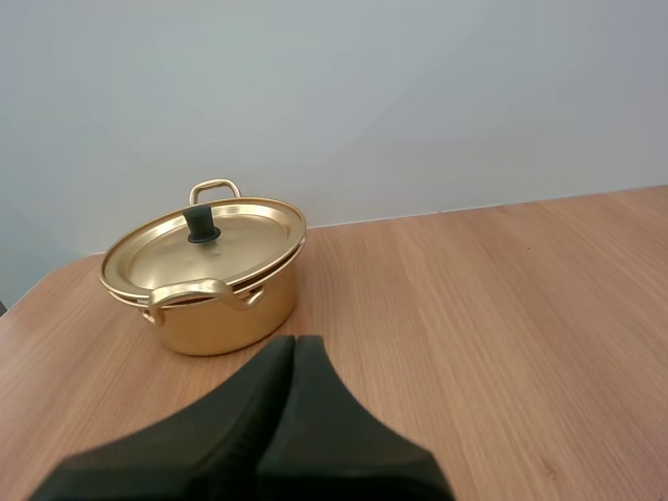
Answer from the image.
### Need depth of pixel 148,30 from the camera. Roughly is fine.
Roughly 15 in from the viewpoint.

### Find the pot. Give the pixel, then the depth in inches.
215,314, 12 in

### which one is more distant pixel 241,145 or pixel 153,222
My answer is pixel 241,145.

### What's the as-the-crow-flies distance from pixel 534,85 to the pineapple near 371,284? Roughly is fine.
I don't see a pineapple.

